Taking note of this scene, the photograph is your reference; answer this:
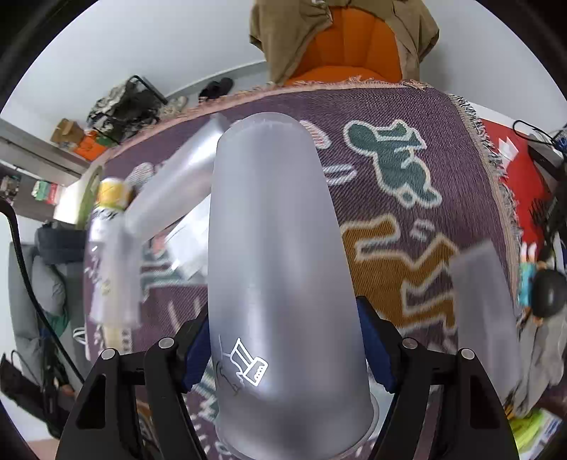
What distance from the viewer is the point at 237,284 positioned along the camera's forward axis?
0.089m

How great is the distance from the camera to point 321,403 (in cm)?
6.7

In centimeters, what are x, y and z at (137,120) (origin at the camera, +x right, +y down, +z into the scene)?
(-124.6, -102.5, 128.7)

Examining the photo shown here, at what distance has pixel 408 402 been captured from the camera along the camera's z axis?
0.045 metres

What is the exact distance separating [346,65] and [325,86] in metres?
0.587

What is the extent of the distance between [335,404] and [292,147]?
0.429ft

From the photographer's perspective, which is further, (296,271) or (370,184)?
(370,184)

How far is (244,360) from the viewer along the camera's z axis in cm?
7.7

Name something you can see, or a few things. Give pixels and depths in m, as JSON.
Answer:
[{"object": "rug", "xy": [442, 184], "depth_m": 0.213}, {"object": "frosted cup", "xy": [279, 268], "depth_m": 0.088}]

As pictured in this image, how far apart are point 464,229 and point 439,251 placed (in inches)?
1.92

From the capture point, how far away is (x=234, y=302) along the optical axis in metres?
0.087

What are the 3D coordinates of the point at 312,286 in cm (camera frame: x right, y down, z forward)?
(1.0, 1.7, 8.7)

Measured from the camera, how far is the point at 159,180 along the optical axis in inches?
9.12

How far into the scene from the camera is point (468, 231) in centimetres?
19.6

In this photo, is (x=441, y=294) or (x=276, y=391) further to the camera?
(x=441, y=294)

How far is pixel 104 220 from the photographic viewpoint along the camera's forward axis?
0.849 feet

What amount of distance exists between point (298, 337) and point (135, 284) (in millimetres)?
277
